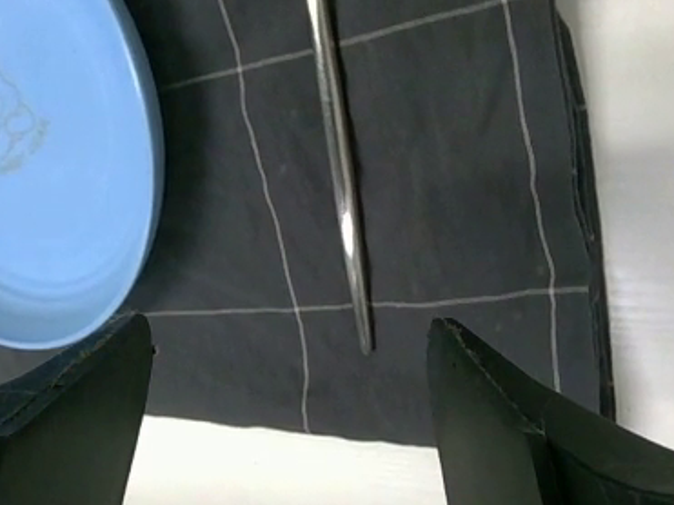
Checking point (x=458, y=469) against point (x=60, y=51), the one with less depth is point (x=458, y=469).
Checking point (x=171, y=122) against point (x=317, y=60), the one with less depth is point (x=317, y=60).
Checking point (x=642, y=69) against point (x=297, y=304), the one with less depth is point (x=642, y=69).
The camera sees point (x=278, y=82) at a depth of 9.3 inches.
The vector from point (x=317, y=60) to point (x=458, y=469) has a length of 5.8 inches.
